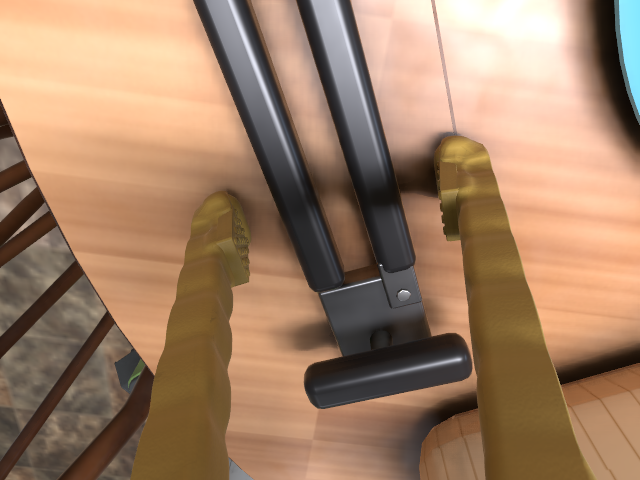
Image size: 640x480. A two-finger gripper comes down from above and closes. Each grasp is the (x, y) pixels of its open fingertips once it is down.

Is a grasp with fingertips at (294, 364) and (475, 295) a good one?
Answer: Yes

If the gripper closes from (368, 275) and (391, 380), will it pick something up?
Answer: Yes

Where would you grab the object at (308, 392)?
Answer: [[293, 357], [477, 310]]

